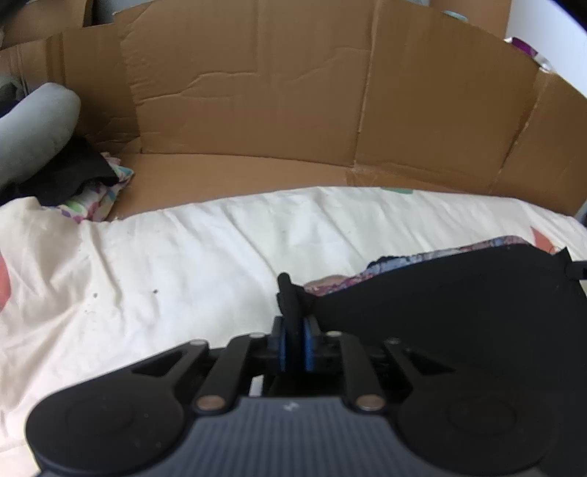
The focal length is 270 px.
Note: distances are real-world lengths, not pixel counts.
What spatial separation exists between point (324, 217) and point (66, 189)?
9.48 inches

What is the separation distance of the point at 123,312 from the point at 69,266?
0.067m

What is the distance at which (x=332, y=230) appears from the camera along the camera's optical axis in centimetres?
19.7

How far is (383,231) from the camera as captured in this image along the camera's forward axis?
0.205 m

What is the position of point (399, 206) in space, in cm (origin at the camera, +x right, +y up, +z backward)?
(9.7, 4.7, -22.8)

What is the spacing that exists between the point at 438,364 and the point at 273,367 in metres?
0.057

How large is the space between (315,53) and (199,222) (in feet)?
0.605

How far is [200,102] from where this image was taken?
0.224 m

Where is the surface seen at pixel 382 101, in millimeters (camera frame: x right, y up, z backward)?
(94, 161, -233)

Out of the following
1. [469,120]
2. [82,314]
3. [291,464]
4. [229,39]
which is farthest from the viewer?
[469,120]

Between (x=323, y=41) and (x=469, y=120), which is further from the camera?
(x=469, y=120)

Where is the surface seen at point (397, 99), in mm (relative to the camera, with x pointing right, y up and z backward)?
(111, 164, -230)

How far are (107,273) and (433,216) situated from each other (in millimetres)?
274

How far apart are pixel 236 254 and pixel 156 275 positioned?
2.23 inches

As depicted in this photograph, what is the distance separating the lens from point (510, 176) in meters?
0.310

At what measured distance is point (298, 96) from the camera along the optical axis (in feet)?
0.751

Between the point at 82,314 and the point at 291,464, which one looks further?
the point at 82,314

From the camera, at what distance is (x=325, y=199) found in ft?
0.733

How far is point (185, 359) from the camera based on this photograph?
0.249 ft

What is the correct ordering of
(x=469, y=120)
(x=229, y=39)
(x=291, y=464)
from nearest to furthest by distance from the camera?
(x=291, y=464) → (x=229, y=39) → (x=469, y=120)

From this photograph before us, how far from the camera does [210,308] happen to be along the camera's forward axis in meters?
0.155

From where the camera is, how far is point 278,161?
0.940 ft

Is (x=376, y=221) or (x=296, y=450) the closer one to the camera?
(x=296, y=450)
